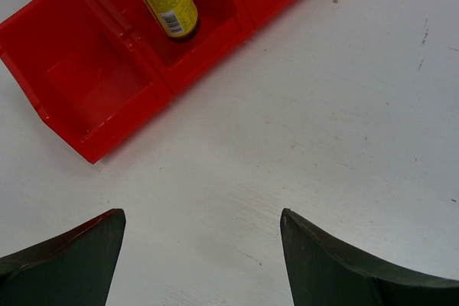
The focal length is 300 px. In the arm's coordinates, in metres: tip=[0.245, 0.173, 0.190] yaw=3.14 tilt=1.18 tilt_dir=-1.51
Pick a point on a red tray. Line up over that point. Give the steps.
Red tray: at (94, 63)
Where the gripper would land: (233, 246)
Offset right in the picture ≈ -0.179 m
Offset up in the picture ≈ 0.237 m
Picture right, in the arm's axes = (cos(yaw), sin(yaw)) = (cos(3.14), sin(3.14)) = (-1.000, 0.002)
Picture up, in the arm's axes = (-sin(yaw), cos(yaw)) = (-0.002, -1.000)
Move = offset right × picture right + offset up × picture up = -0.179 × (-1.000, 0.002) + 0.237 × (-0.002, -1.000) = (0.179, -0.237) m
Goal = tip + move = (0.245, 0.173) + (0.179, -0.237) = (0.424, -0.064) m
Length of the move = √(0.179² + (-0.237)²) = 0.297 m
Lined up to begin with (within 0.02 m)? 0.297 ≥ 0.02, so no
